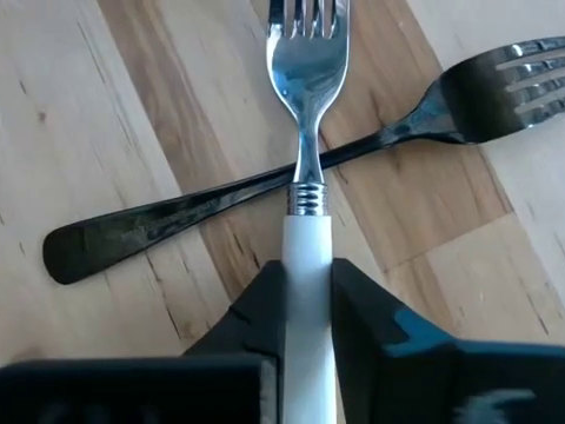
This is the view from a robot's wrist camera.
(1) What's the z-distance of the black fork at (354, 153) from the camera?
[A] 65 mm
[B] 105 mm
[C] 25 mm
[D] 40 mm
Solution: [B] 105 mm
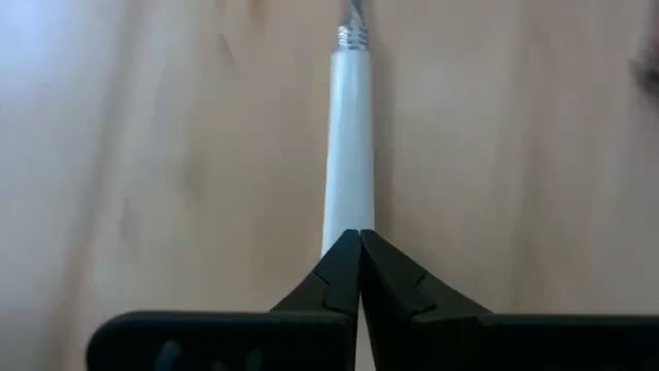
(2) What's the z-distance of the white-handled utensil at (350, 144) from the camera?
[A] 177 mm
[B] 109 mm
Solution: [B] 109 mm
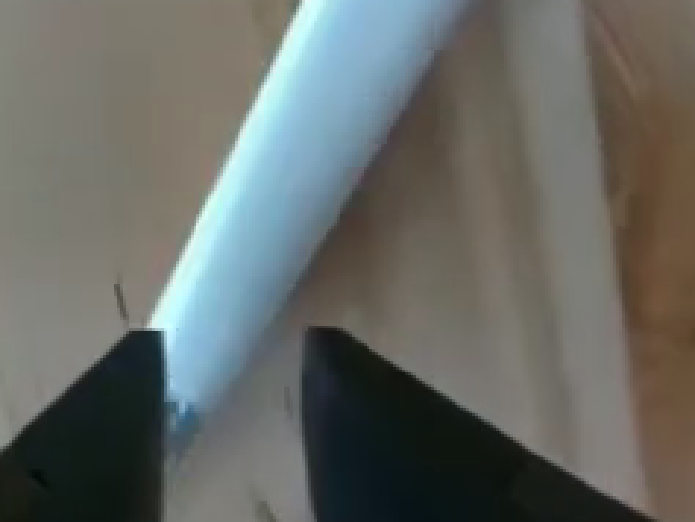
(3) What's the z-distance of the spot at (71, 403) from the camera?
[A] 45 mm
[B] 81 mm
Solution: [B] 81 mm
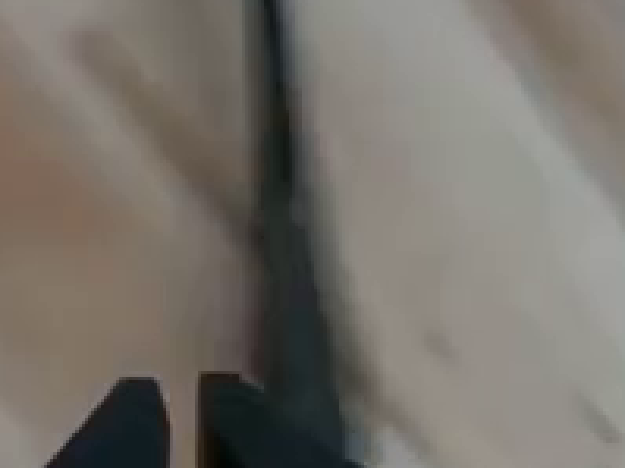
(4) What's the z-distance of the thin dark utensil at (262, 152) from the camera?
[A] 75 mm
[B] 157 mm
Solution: [B] 157 mm
